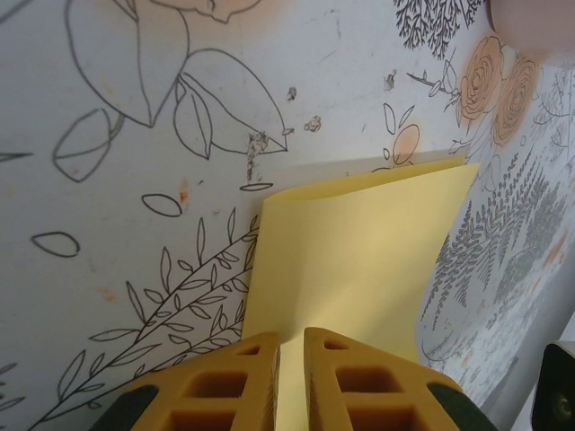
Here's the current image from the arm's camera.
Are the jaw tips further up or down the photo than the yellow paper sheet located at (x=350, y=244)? Down
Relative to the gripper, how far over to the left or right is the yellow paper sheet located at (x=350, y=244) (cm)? Right: 1.7 centimetres
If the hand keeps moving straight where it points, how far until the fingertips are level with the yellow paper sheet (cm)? 1.6 centimetres
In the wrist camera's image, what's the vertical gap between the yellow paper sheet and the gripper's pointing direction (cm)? Up: 2.2 centimetres
